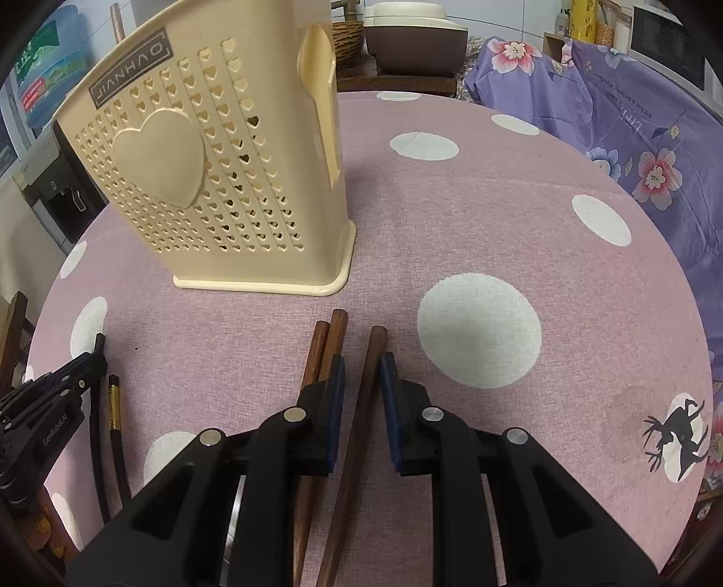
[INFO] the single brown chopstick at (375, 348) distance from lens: 135 mm
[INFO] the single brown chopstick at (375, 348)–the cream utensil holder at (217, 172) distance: 107 mm
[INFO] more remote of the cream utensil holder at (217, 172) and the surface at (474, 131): the surface at (474, 131)
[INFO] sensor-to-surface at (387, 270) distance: 163 mm
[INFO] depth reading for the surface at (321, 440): 70 mm
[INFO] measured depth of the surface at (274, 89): 64 mm
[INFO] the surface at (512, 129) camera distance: 279 mm
